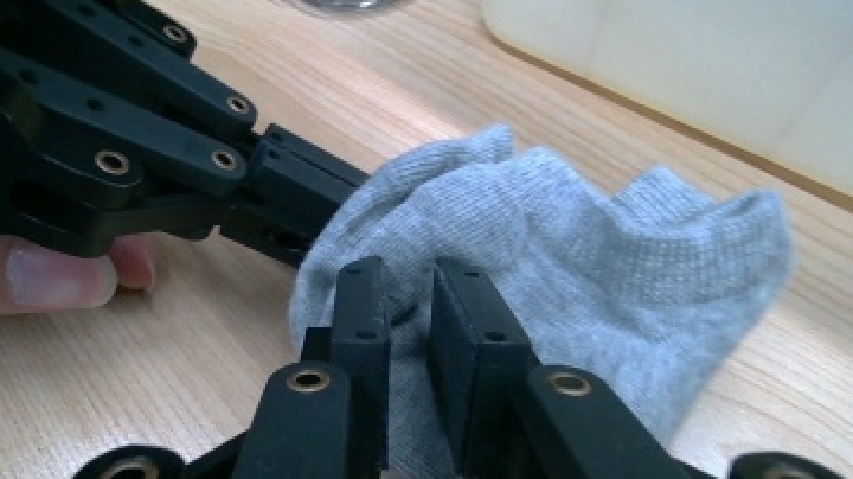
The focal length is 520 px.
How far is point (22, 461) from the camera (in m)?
0.116
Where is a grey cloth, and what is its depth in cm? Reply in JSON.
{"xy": [638, 276], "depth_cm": 8.7}
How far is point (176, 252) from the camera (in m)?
0.146
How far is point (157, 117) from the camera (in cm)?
9.6
